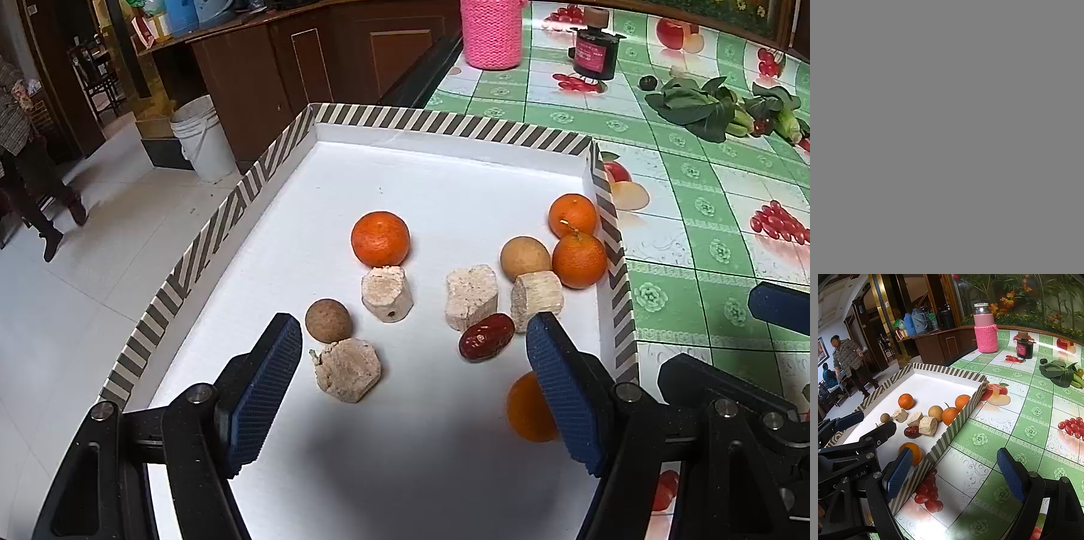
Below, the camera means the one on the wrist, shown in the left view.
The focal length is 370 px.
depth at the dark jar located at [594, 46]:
380 millimeters.
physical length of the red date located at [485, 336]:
28 millimeters.
